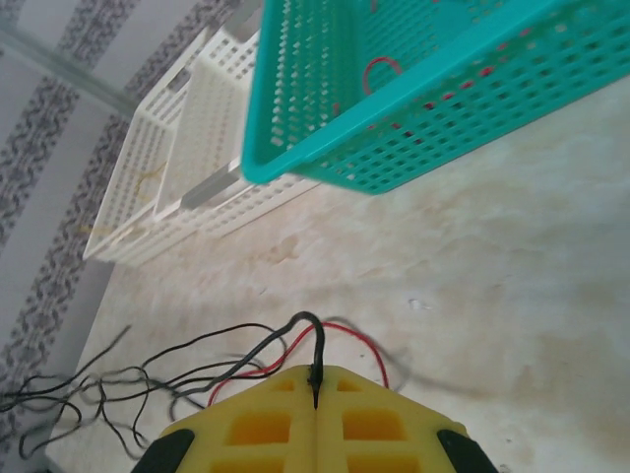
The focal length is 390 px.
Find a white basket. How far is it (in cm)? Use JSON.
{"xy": [178, 184], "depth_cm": 45.9}
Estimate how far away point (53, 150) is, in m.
0.76
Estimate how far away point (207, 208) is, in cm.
39.5
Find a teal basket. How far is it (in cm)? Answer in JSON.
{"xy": [484, 66], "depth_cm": 18.5}
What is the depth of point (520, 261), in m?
0.22
